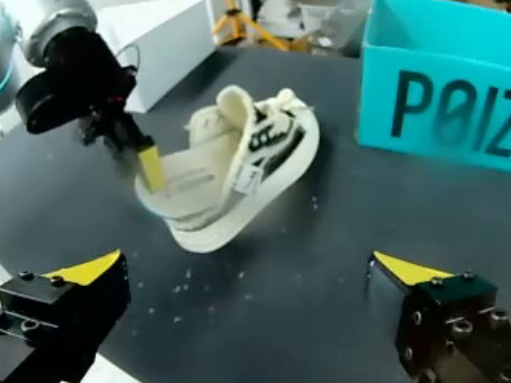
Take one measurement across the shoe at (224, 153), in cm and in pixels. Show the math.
Physical span ≈ 13.5 cm
Edges: (192, 118), (268, 202)
Span in the image = √((268 - 192)² + (202 - 118)²) = 113 px
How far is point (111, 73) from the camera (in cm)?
29.3
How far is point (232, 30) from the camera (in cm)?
238.8
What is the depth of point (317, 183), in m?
0.413
